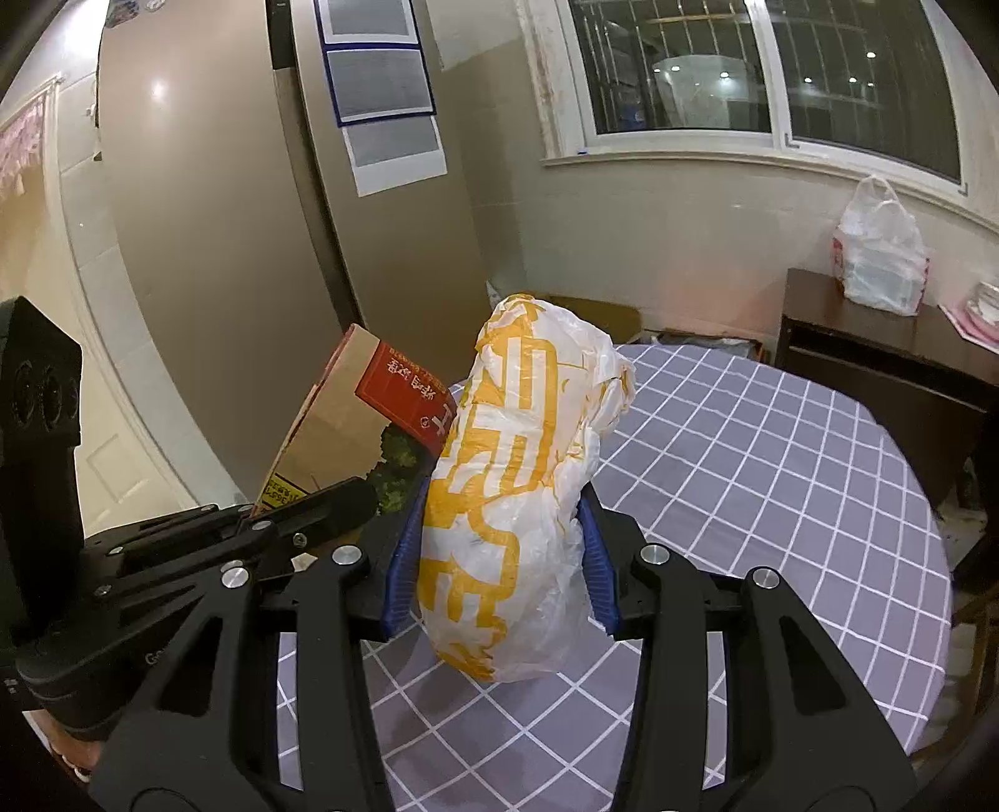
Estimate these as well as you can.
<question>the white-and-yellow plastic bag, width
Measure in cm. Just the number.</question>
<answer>4</answer>
